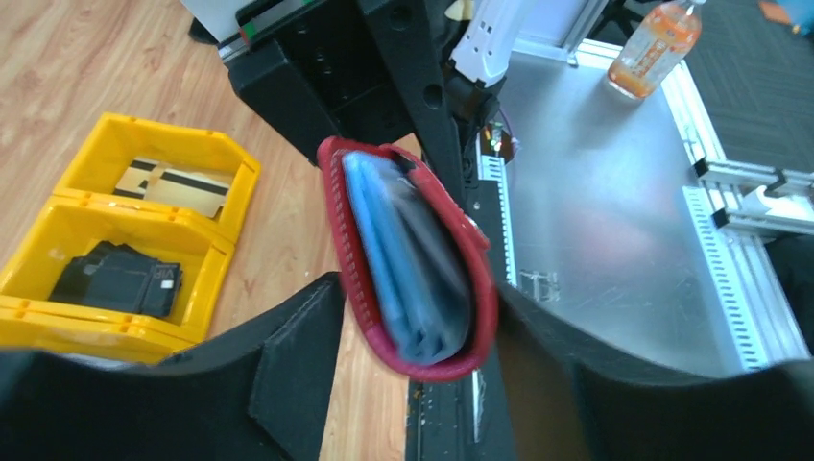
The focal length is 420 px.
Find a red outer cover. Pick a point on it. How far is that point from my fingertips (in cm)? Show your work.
Where the fingertips would meet: at (412, 286), depth ≈ 14.9 cm
Red outer cover: at (456, 367), depth ≈ 12.2 cm
Forward = object depth − fingertip depth = 12.2 − 14.9 = -2.7 cm
Right of the fingertips ≈ 1.3 cm
Down from the fingertips ≈ 2.0 cm
Total distance = √(forward² + right² + down²) = √((-2.7)² + 1.3² + 2.0²) = 3.6 cm
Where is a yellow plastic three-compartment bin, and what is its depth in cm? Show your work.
Position in the image: (85, 216)
Edge pixels: (87, 354), (162, 124)
Size in the image = √((162 − 87)² + (354 − 124)²) = 242 px
True size ≈ 26.7 cm
Depth = focal length × true size ÷ size in the image = 420 × 26.7 ÷ 242 = 46.3 cm
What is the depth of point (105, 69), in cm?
60.4
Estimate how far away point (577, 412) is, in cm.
6.6
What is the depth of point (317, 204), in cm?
57.1
